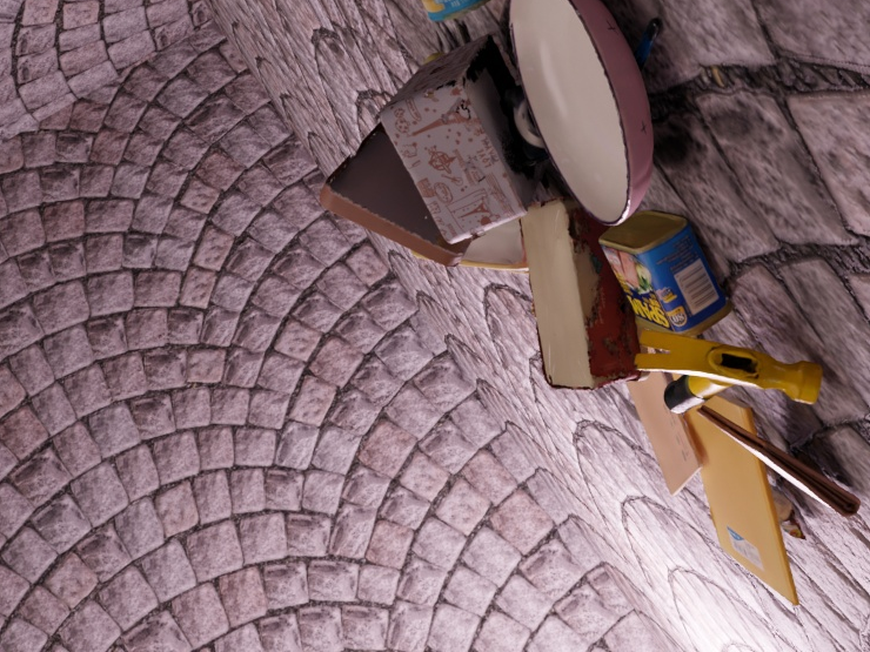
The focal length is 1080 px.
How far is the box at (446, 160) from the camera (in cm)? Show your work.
Edge pixels: (319, 197), (554, 197)
Real size: about 20.6 cm
Size in the image = 554 - 319 = 235 px
Distance = focal length * real size / size in the image = 1080 * 20.6 / 235 = 94.7 cm
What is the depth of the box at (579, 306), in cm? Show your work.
Edge pixels: (567, 200), (597, 388)
Real size: about 16.6 cm
Size in the image = sqrt((597 - 567)^2 + (388 - 200)^2) = 190 px
Distance = focal length * real size / size in the image = 1080 * 16.6 / 190 = 94.4 cm
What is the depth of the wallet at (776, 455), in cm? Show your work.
Edge pixels: (696, 412), (858, 511)
Real size: about 15.5 cm
Size in the image = sqrt((858 - 696)^2 + (511 - 412)^2) = 190 px
Distance = focal length * real size / size in the image = 1080 * 15.5 / 190 = 88.1 cm
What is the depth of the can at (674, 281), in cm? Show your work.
Edge pixels: (636, 213), (696, 336)
Real size: about 11.0 cm
Size in the image = sqrt((696 - 636)^2 + (336 - 213)^2) = 137 px
Distance = focal length * real size / size in the image = 1080 * 11.0 / 137 = 86.7 cm
